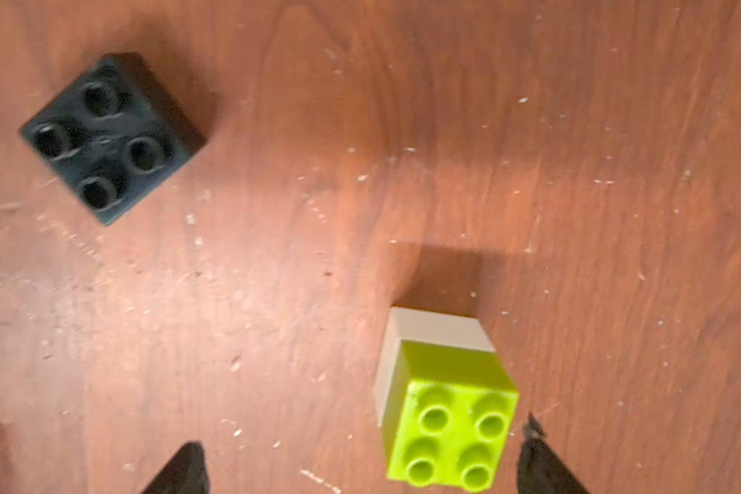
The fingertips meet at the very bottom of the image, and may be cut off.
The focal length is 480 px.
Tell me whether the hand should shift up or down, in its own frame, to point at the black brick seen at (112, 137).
up
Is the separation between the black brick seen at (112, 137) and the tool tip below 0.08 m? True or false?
false
